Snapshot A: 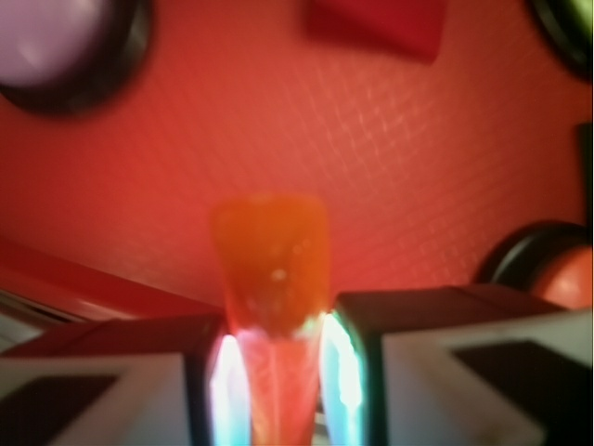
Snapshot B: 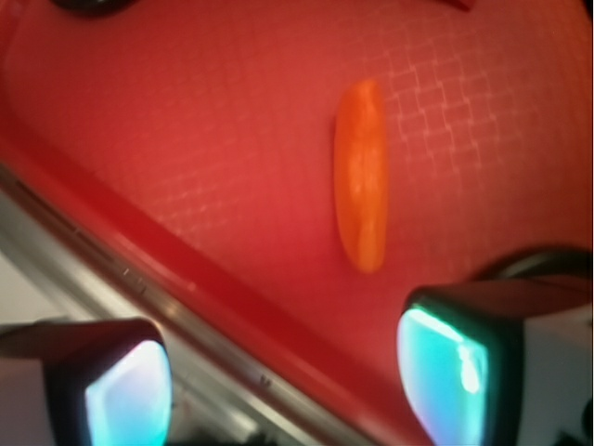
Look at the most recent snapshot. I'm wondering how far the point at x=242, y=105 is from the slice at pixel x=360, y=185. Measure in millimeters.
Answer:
60 millimetres
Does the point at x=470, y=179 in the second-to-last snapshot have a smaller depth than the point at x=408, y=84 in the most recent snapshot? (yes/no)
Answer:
no
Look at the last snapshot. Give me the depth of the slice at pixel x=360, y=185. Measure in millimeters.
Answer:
99 millimetres
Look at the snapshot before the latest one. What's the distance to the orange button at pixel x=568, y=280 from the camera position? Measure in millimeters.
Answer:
125 millimetres
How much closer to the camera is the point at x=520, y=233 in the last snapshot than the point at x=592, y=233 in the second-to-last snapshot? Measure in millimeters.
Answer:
24 millimetres
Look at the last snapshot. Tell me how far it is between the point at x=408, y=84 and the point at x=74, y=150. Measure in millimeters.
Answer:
153 millimetres
